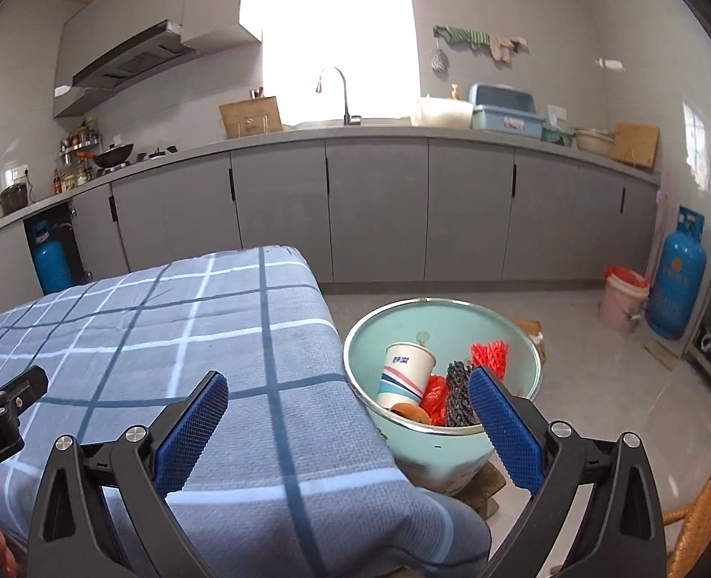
Judging by eye, the surface at column 248, row 518 is 0.14 m from the camera.
From where the picture was taken, the surface at column 210, row 72 is about 1.35 m away.
Looking through the camera, the surface at column 302, row 234 is about 1.28 m away.
The camera sees the surface at column 114, row 255 at a depth of 1.33 m.
